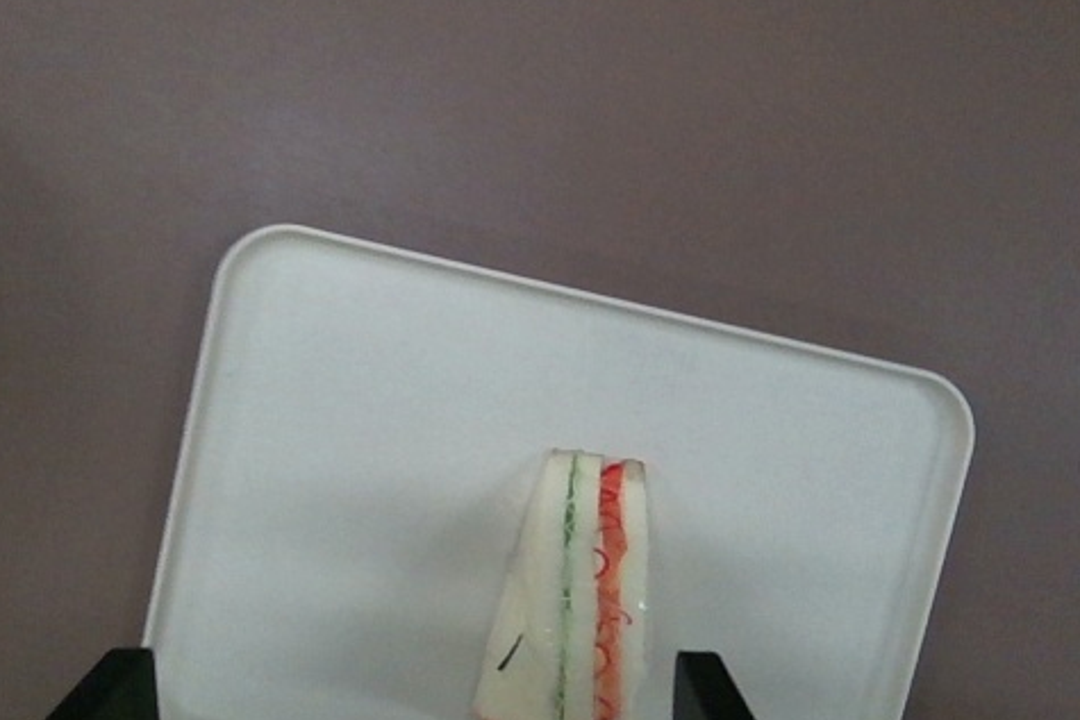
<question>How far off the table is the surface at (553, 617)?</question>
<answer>Its height is 6.4 centimeters.</answer>
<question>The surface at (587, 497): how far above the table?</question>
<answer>It's 2.7 centimeters up.</answer>
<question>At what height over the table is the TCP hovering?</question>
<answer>I'd estimate 26.8 centimeters.</answer>
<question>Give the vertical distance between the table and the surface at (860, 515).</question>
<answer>Its height is 0.0 centimeters.</answer>
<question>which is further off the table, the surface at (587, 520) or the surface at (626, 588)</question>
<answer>It's the surface at (626, 588).</answer>
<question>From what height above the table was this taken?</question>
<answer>The camera is at 42.8 centimeters.</answer>
